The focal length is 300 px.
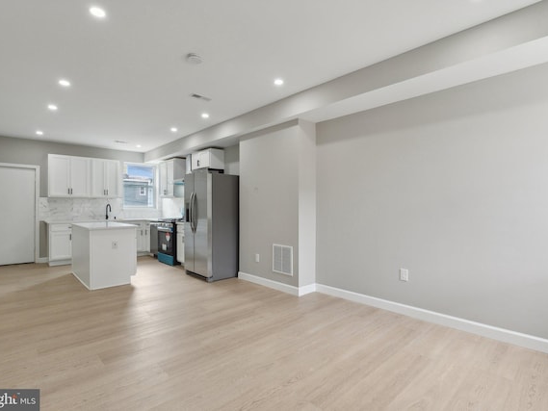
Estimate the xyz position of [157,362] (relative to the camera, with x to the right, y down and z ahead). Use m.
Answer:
(-0.91, 1.22, 2.36)

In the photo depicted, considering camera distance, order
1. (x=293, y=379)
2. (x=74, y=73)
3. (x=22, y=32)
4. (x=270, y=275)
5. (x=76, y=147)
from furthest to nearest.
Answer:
(x=76, y=147)
(x=270, y=275)
(x=74, y=73)
(x=22, y=32)
(x=293, y=379)

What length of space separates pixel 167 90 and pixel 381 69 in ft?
8.40

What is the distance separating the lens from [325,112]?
373 cm

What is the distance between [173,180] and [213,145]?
1.70m

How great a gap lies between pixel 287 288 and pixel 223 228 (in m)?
1.51

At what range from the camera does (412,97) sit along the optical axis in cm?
323

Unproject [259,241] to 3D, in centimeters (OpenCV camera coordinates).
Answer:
(-22, 55, 466)

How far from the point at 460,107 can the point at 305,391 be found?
2882 mm

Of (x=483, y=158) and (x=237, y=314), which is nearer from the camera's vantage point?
(x=483, y=158)

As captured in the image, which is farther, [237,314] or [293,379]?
[237,314]

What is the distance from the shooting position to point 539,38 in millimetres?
2090

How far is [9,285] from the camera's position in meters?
4.70

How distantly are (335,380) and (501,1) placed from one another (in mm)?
2913

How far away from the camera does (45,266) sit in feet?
20.4

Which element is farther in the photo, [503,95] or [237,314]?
[237,314]

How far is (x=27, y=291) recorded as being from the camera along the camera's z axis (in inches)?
172

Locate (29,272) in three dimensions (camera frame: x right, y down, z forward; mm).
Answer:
(-4457, 1229, 5571)

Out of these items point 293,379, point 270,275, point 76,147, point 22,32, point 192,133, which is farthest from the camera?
point 76,147

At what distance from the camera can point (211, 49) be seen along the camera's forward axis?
111 inches

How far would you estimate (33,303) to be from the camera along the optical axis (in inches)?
150

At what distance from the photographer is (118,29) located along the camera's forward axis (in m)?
2.49

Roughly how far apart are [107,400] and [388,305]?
2.83 meters
